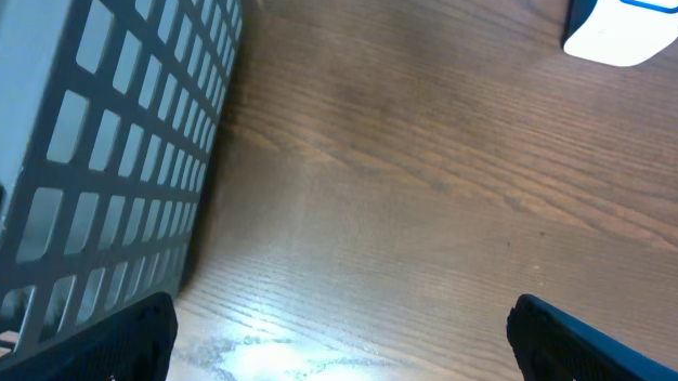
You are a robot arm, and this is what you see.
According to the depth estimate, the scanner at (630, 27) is 34.1 centimetres from the camera.
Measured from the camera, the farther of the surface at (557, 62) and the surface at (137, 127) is the surface at (557, 62).
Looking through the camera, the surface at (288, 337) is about 35.6 centimetres away.
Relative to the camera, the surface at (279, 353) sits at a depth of 35.4 centimetres.
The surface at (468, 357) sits 35.9 centimetres from the camera.
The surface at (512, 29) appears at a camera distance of 39.1 centimetres.
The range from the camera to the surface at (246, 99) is 37.4 centimetres.
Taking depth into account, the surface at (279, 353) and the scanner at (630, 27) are 47.6 centimetres apart.
